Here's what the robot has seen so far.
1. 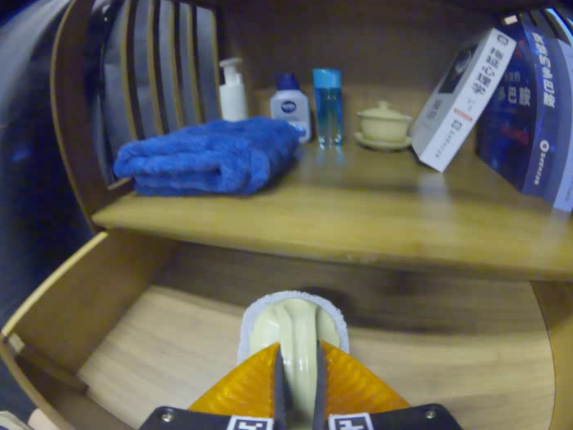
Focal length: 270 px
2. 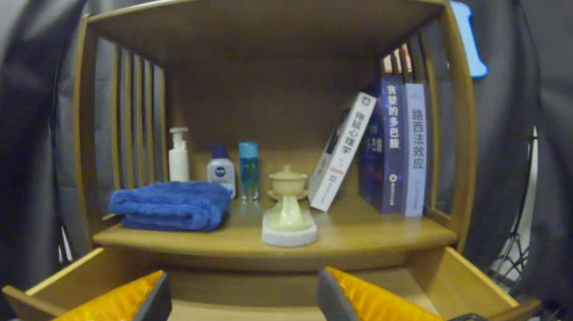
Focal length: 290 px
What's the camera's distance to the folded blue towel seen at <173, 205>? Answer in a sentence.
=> The range from the camera to the folded blue towel seen at <173, 205> is 15.4 in.
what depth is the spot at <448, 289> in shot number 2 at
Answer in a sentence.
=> Relative to the camera, the spot at <448, 289> in shot number 2 sits at a depth of 12.5 in.
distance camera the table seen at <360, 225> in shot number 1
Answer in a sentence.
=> From where the picture was taken, the table seen at <360, 225> in shot number 1 is about 7.0 in away.
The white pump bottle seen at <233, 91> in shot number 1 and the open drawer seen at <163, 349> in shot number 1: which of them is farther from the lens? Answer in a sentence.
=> Out of the white pump bottle seen at <233, 91> in shot number 1 and the open drawer seen at <163, 349> in shot number 1, the one further from the camera is the white pump bottle.
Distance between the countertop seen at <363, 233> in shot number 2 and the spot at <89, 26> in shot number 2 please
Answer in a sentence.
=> From the countertop seen at <363, 233> in shot number 2 to the spot at <89, 26> in shot number 2 it is 21.8 in.
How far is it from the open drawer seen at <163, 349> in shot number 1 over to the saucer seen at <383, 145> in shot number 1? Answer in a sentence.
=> Measured point to point, the open drawer seen at <163, 349> in shot number 1 and the saucer seen at <383, 145> in shot number 1 are 15.1 in apart.
